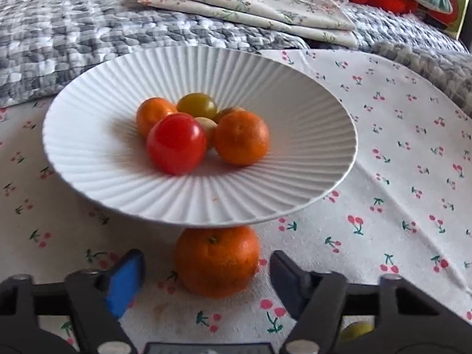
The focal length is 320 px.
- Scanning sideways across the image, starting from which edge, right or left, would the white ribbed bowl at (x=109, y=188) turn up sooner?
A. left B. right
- A
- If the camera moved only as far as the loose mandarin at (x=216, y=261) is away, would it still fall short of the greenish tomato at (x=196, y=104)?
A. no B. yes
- B
